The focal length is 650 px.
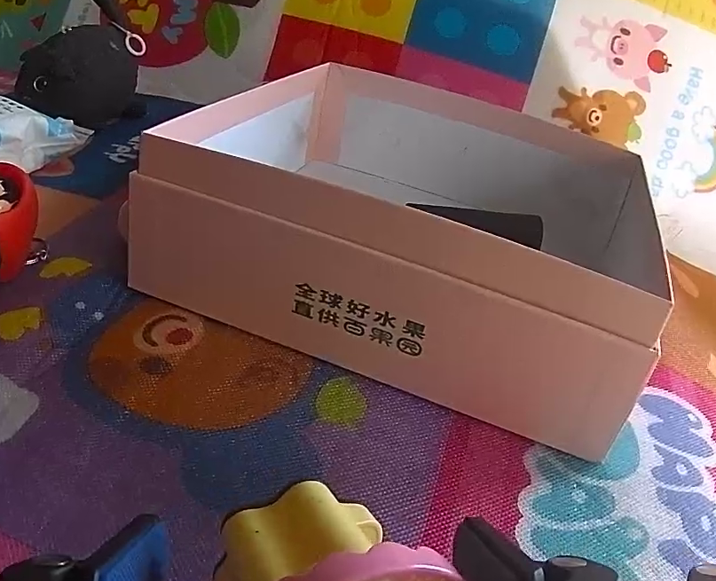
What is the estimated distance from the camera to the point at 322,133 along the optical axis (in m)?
0.42

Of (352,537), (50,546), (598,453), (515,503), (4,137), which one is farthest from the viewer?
(4,137)

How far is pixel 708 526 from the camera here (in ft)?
0.67

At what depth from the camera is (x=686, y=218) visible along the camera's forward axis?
47.8 centimetres

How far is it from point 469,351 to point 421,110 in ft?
0.69

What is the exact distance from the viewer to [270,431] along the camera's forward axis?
0.697 ft

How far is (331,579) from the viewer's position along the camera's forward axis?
0.10 meters

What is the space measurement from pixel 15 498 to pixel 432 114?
1.028 ft

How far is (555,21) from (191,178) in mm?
356

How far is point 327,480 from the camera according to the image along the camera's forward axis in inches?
7.81

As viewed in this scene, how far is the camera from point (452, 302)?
0.22 m

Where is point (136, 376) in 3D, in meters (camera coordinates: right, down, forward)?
(-0.078, 0.029, 0.222)

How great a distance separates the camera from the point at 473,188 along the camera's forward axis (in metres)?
0.40

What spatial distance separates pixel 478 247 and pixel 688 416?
0.448 ft

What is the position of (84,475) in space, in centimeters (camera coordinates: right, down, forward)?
(-8.1, 5.4, 18.0)

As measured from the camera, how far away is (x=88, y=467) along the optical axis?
18.3 centimetres

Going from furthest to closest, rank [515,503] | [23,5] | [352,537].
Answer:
[23,5], [515,503], [352,537]

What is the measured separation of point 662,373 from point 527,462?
10.7 centimetres

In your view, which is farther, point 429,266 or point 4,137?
point 4,137

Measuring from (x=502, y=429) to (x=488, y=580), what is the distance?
136 mm

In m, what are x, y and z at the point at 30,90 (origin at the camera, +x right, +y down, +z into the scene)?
(-0.210, -0.137, 0.383)

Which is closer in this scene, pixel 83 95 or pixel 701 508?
pixel 701 508

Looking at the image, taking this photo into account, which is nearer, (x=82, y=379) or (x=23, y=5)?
(x=82, y=379)
